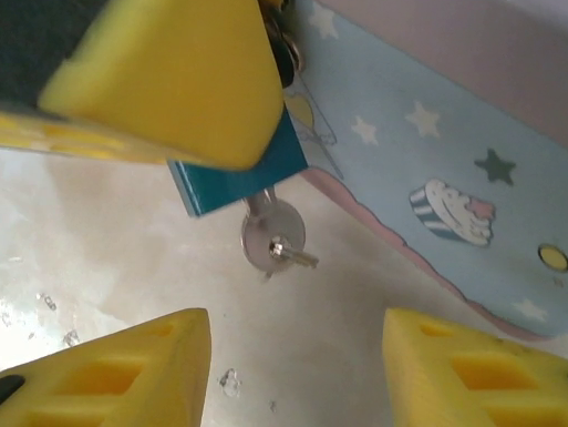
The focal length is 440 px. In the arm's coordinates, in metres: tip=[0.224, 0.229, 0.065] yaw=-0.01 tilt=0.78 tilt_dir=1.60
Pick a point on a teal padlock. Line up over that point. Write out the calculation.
Teal padlock: pixel (237, 180)
Going straight down, the gripper lands at: (301, 324)
Error right in the picture ~ -0.010 m
Error up in the picture ~ 0.027 m
Picture right, in the arm's axes = (cos(yaw), sin(yaw)) = (cos(-0.01), sin(-0.01)) = (1.000, -0.010)
Picture up, in the arm's axes = (-sin(yaw), cos(yaw)) = (0.010, 1.000)
Move = error right * picture right + error up * picture up = -0.010 * (1.000, -0.010) + 0.027 * (0.010, 1.000) = (-0.010, 0.027) m
Target = tip + move = (0.224, 0.229) + (-0.010, 0.027) = (0.214, 0.256) m
Length of the move = sqrt((-0.010)**2 + 0.027**2) = 0.029 m
Lined up to begin with (within 0.02 m)? 0.029 >= 0.02, so no
